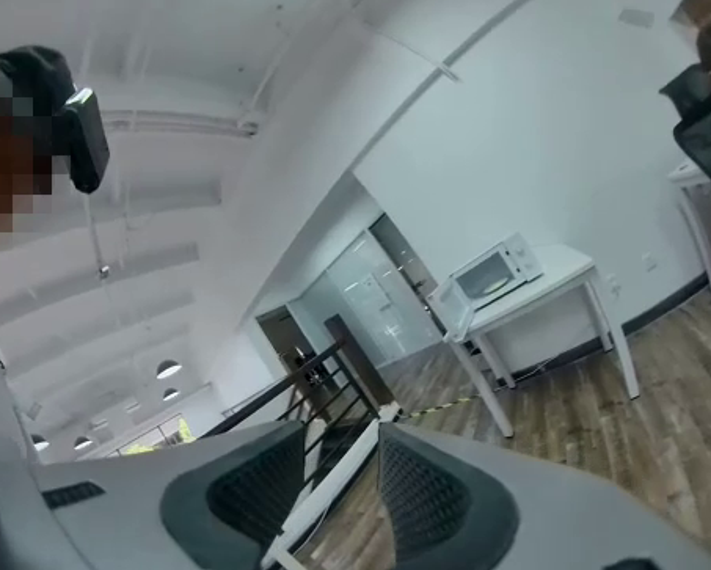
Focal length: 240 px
Q: Report the depth value at the spot at x=204, y=204. [feet]
A: Around 9.5ft.
Q: Tell me the distance between the spot at x=146, y=360 and the spot at x=435, y=423. [feet]
A: roughly 21.0ft
Q: Let me know the depth of the spot at x=435, y=423. [feet]
A: Approximately 6.1ft.
